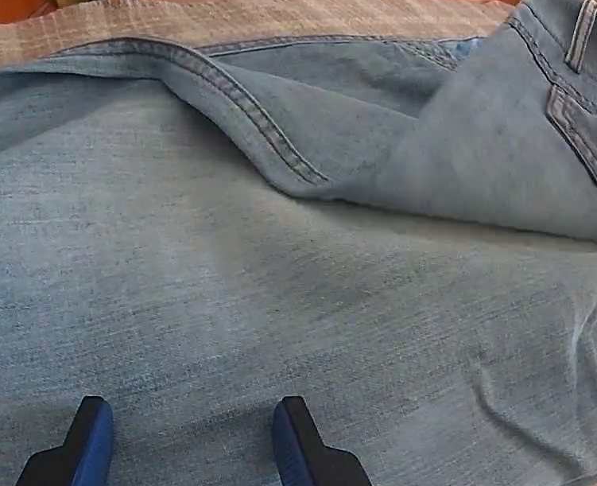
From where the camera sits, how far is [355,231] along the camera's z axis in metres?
0.159

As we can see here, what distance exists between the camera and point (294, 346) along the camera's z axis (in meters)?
0.131

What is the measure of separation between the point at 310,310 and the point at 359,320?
0.048 ft

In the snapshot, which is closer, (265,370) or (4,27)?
(265,370)

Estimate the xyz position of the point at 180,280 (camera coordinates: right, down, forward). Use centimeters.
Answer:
(-3.4, 1.1, 13.7)

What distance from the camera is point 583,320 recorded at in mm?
156

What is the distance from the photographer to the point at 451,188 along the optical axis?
178 mm

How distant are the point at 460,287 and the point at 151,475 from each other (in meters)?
0.108

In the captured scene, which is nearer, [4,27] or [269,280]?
[269,280]

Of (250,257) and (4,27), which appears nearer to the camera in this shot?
(250,257)

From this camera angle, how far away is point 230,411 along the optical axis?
11.7 centimetres

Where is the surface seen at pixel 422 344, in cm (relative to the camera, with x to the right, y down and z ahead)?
(3.7, 2.9, 13.8)

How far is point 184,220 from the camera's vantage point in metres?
0.150

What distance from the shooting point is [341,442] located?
11.6 cm

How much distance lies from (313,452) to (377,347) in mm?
50

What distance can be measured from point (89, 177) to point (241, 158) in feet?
0.175

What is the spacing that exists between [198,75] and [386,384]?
5.09 inches

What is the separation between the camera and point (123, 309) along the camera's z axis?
0.127 m

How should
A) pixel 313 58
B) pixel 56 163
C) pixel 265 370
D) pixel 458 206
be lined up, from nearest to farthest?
pixel 265 370, pixel 56 163, pixel 458 206, pixel 313 58

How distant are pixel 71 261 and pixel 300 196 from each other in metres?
0.077

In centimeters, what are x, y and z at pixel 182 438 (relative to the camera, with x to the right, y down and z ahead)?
(-2.7, 4.8, 11.1)

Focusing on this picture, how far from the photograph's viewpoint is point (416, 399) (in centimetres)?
12.8

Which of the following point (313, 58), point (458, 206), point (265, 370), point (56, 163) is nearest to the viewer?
point (265, 370)
